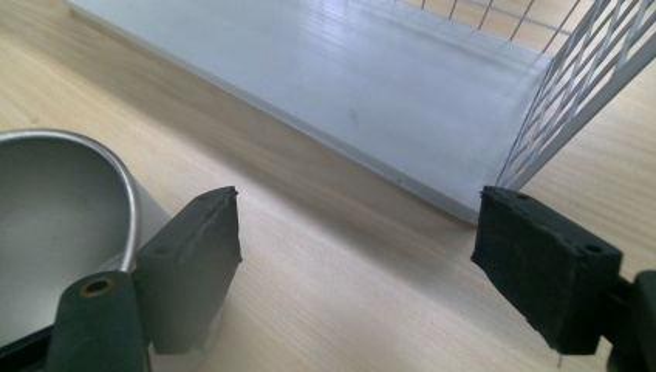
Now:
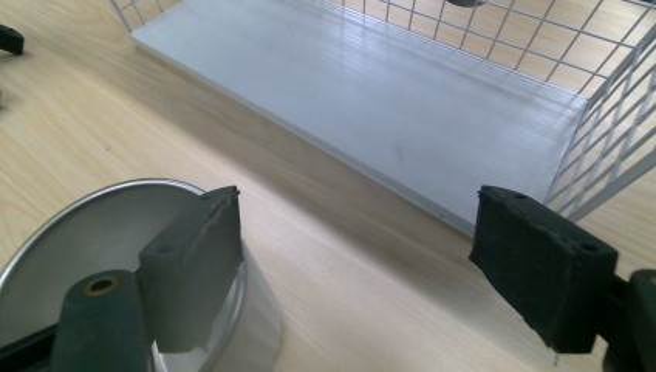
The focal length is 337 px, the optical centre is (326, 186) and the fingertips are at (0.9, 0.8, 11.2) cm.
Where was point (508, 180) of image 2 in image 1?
[471, 142]
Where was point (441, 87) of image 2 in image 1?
[401, 48]
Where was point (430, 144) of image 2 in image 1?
[389, 107]
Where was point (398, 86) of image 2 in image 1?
[357, 47]
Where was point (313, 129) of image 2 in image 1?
[263, 94]
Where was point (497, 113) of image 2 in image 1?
[460, 75]
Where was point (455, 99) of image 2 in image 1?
[416, 60]
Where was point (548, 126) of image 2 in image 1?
[511, 86]
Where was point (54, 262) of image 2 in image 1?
out of view
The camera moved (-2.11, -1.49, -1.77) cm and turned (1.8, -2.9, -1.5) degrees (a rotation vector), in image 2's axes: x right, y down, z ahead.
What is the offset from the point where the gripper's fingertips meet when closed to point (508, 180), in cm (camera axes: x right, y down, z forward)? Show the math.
Same point in image 1: (471, 142)
Lens distortion: small
With the camera's turn undone = (471, 142) rotated by (-1.8, 2.9, 1.5) degrees = (492, 156)
Shift in y = 156 − 180 = -24 px
Pixels from centre = 156 − 186 = -30 px
Depth = (focal length × move down − pixels from centre × move ahead) / shift = (337 × (-1.49) − (-30) × (-1.77)) / (-24) = (-502.13 − 53.1) / (-24) = -555.23 / (-24) = 23.1 cm
Right of the camera = (x − centre x) × depth / focal length = (508 − 326) × 23.1 / 337 = 12.5 cm
Down from the camera = (y − centre y) × depth / focal length = (180 − 186) × 23.1 / 337 = -0.4 cm
From the fingertips = (right, down, depth) − fingertips = (12.5, -0.4, 23.1) − (0.9, 0.8, 11.2) = (11.6, -1.2, 11.9) cm
Between the fingers? no
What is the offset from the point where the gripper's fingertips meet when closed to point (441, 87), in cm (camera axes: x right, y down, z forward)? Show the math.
Same point in image 1: (401, 48)
Lens distortion: small
With the camera's turn undone = (401, 48) rotated by (-1.8, 2.9, 1.5) degrees = (422, 61)
Shift in y = 61 − 87 = -26 px
Pixels from centre = 61 − 186 = -125 px
Depth = (focal length × move down − pixels from centre × move ahead) / shift = (337 × (-1.49) − (-125) × (-1.77)) / (-26) = (-502.13 − 221.25) / (-26) = -723.38 / (-26) = 27.8 cm
Right of the camera = (x − centre x) × depth / focal length = (441 − 326) × 27.8 / 337 = 9.5 cm
Down from the camera = (y − centre y) × depth / focal length = (87 − 186) × 27.8 / 337 = -8.2 cm
From the fingertips = (right, down, depth) − fingertips = (9.5, -8.2, 27.8) − (0.9, 0.8, 11.2) = (8.6, -9.0, 16.6) cm
Between the fingers? no
